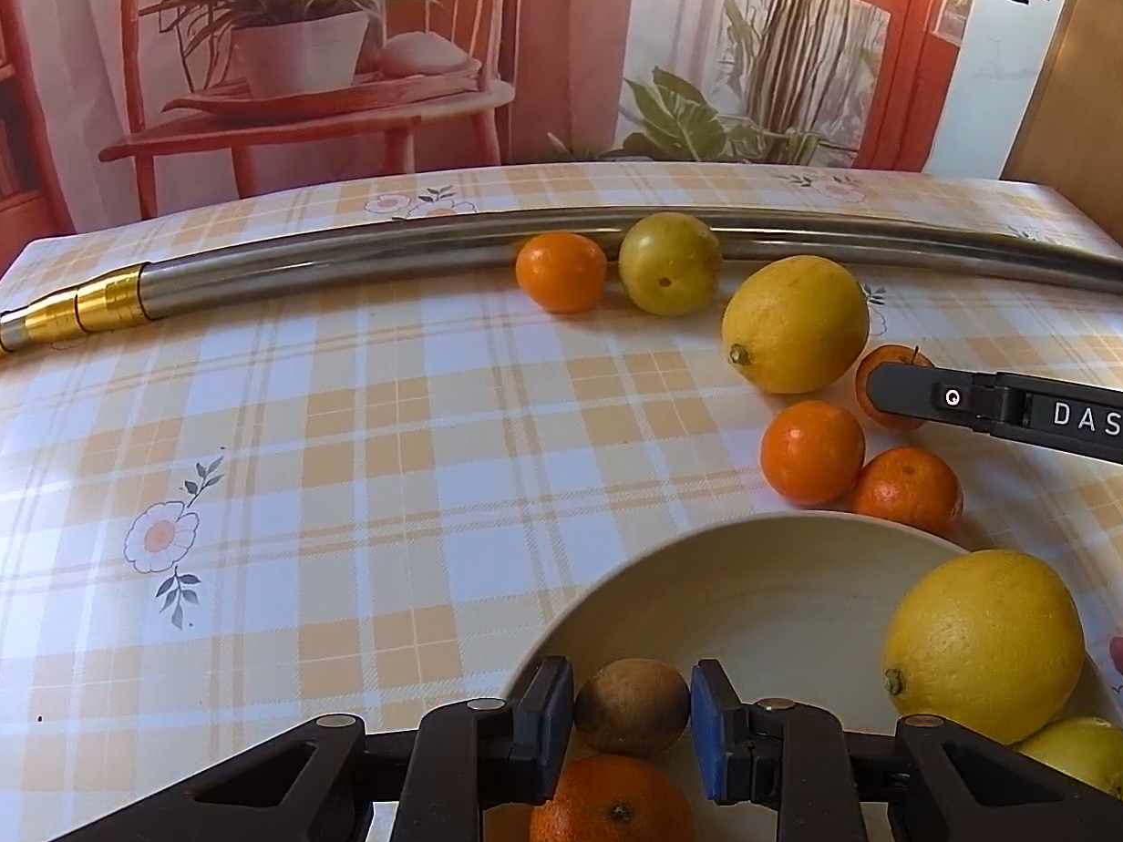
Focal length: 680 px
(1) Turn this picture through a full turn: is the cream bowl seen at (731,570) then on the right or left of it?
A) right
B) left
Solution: A
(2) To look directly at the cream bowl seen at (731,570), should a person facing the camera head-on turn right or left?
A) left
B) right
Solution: A
